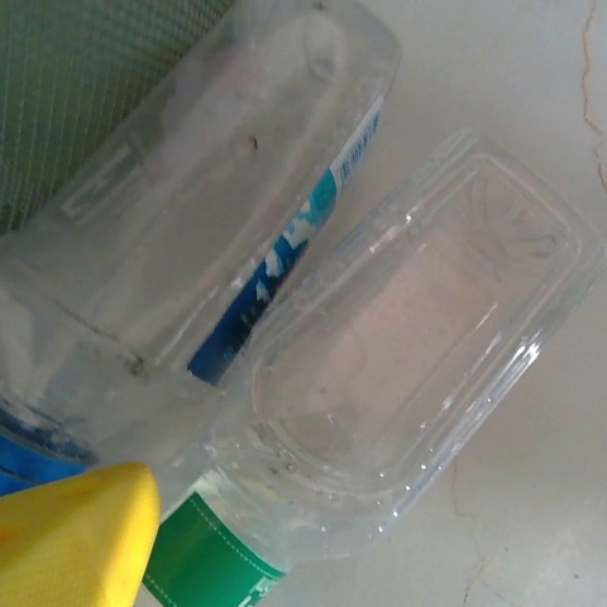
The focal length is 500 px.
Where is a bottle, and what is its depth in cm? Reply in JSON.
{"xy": [120, 291], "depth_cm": 10.9}
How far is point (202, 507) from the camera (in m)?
0.105
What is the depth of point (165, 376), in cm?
11.0
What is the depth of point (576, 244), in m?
0.185
